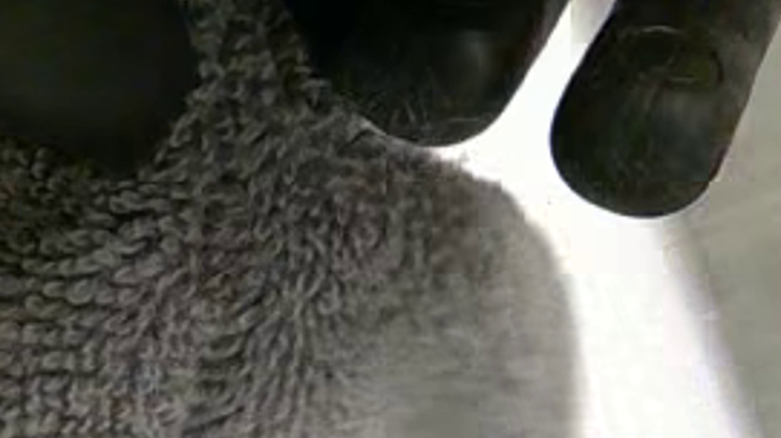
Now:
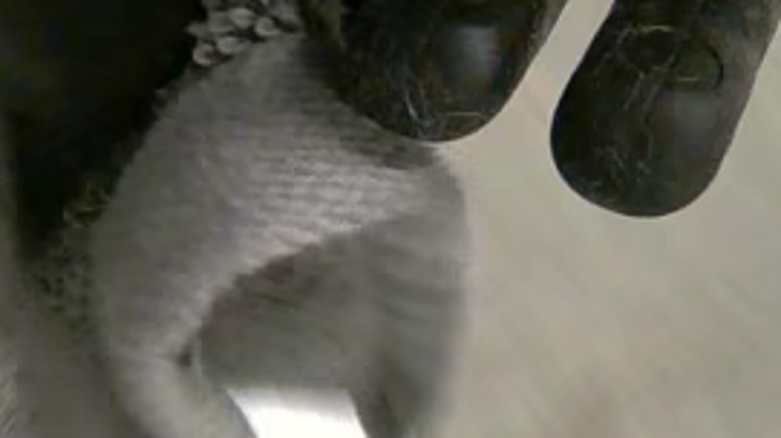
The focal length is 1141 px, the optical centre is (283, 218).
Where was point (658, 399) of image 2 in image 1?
out of view
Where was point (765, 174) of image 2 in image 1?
out of view
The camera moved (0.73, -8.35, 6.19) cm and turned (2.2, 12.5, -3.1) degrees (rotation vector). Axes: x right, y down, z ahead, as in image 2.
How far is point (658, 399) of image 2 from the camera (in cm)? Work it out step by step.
Same point in image 1: out of view, so can't triangulate
Depth by eye: about 62.9 cm
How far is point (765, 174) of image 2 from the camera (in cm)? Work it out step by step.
Same point in image 1: out of view, so can't triangulate
Depth by eye: about 62.6 cm
